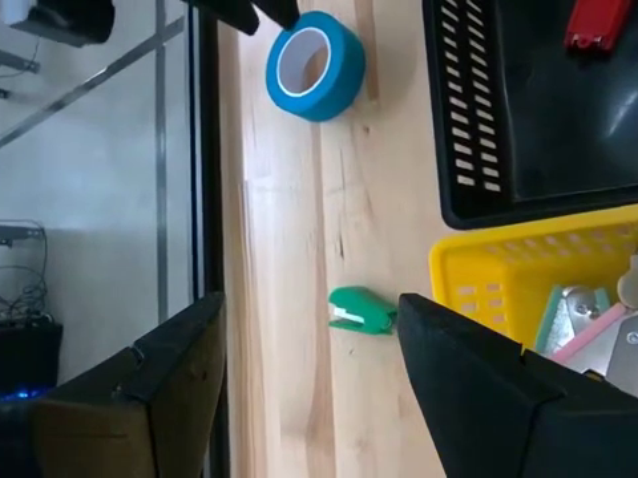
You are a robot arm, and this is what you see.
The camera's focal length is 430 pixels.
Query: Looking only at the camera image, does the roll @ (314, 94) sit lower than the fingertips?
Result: no
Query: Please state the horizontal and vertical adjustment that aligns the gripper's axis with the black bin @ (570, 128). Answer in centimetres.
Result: right 11.7 / up 3.9
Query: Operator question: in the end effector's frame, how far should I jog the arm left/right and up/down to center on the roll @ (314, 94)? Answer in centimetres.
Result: right 0.7 / up 5.1
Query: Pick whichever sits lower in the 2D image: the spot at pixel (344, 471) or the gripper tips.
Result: the spot at pixel (344, 471)
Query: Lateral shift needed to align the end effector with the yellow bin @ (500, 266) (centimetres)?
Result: right 8.6
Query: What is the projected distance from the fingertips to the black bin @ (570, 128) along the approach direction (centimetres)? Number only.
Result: 9.9
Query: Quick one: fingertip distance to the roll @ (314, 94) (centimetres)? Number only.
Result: 18.1
